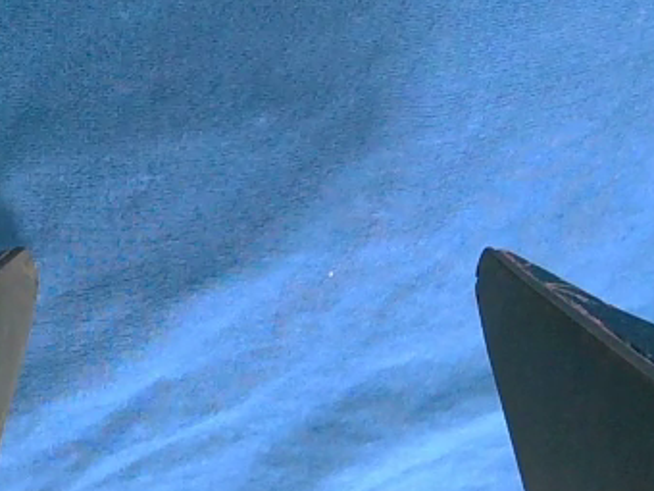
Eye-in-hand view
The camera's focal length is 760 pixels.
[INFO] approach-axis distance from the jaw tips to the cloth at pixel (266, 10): 3 centimeters
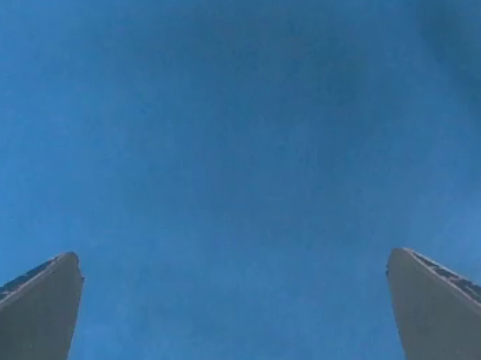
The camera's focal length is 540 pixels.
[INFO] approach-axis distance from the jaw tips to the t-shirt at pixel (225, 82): 13 centimeters
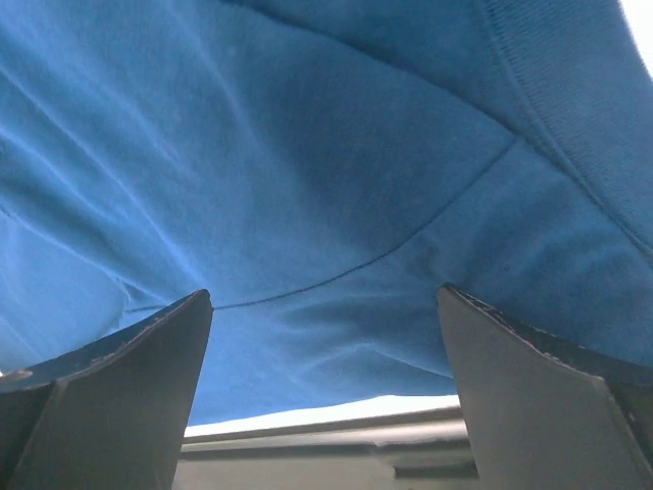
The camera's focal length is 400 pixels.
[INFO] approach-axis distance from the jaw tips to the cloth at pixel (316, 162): 3 centimeters
